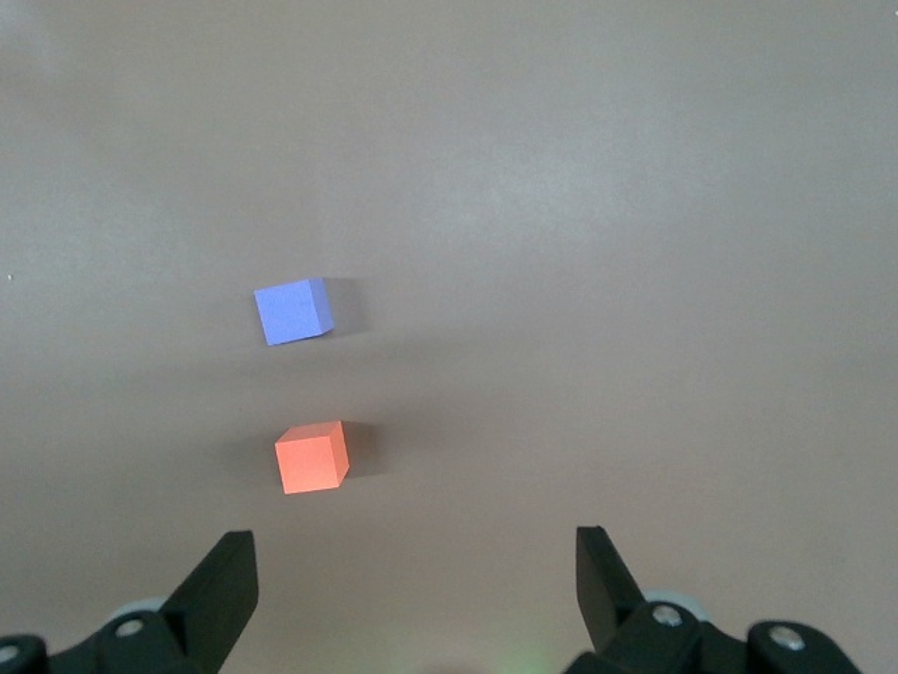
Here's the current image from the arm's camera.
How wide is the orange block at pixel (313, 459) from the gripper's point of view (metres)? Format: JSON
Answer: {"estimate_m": 0.076}
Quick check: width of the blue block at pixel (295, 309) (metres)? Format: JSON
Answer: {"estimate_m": 0.072}
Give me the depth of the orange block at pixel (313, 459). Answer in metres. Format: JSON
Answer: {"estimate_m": 0.606}
